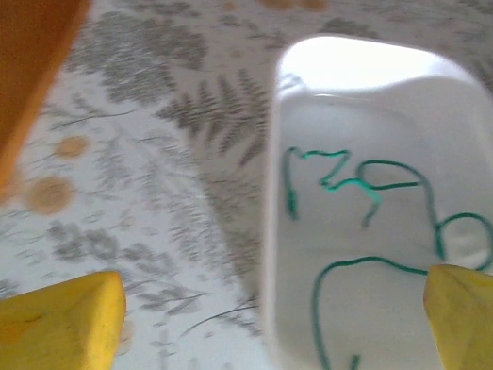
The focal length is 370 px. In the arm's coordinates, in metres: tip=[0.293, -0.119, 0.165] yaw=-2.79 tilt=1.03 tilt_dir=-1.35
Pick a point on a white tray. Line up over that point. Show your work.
White tray: pixel (358, 53)
Where the gripper would land: (224, 342)
Gap right in the image ≈ 0.089 m
Gap up in the image ≈ 0.195 m
Image right, in the arm's axes = (cos(yaw), sin(yaw)) = (cos(-2.79), sin(-2.79)) = (-0.939, -0.344)
Image up, in the arm's axes = (-sin(yaw), cos(yaw)) = (0.344, -0.939)
Move = gap right × image right + gap up × image up = 0.089 × (-0.939, -0.344) + 0.195 × (0.344, -0.939) = (-0.016, -0.214) m
Goal = tip + move = (0.293, -0.119) + (-0.016, -0.214) = (0.277, -0.333) m
Distance to move = √((-0.016)² + (-0.214)²) = 0.215 m
Lined up before moving (within 0.02 m)? 0.215 ≥ 0.02, so no
